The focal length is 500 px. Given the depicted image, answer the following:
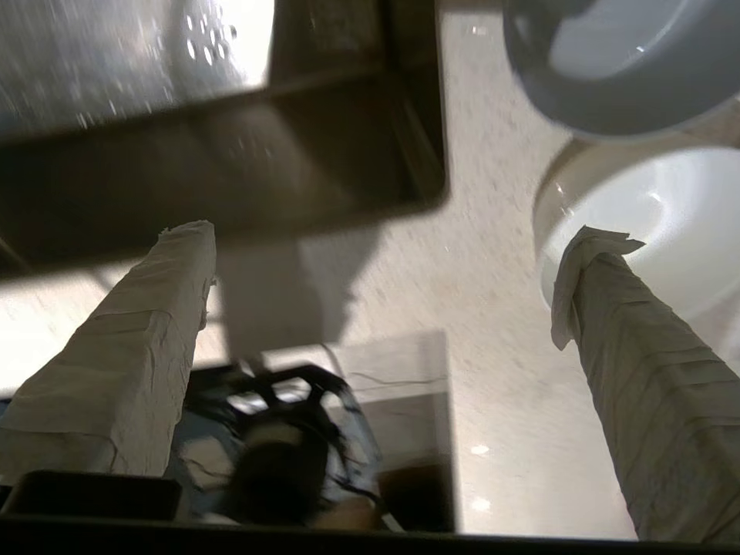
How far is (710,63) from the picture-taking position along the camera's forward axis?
23.1cm

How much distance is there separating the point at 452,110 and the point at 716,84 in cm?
11.8

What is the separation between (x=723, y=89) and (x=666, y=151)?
0.138 feet

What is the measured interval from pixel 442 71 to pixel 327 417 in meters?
0.318

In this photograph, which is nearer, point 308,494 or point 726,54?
point 726,54

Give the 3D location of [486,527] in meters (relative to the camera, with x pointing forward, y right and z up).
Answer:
(0.597, 0.138, -0.299)

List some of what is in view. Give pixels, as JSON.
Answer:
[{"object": "speckled counter", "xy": [463, 255]}, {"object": "white bowl", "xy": [687, 224]}]

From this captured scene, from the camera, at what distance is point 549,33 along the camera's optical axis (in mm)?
245

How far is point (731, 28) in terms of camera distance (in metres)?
0.227

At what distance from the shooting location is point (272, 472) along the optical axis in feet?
1.326

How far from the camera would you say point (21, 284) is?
12.37 inches

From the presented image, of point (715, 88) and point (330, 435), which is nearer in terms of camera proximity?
point (715, 88)

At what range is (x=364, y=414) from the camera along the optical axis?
1.482ft

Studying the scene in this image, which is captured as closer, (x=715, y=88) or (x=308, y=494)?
(x=715, y=88)

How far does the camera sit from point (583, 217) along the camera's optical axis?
284 millimetres

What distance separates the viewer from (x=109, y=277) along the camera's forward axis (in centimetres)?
31.2

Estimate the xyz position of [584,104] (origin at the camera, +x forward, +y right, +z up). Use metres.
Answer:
(0.247, 0.104, 0.084)
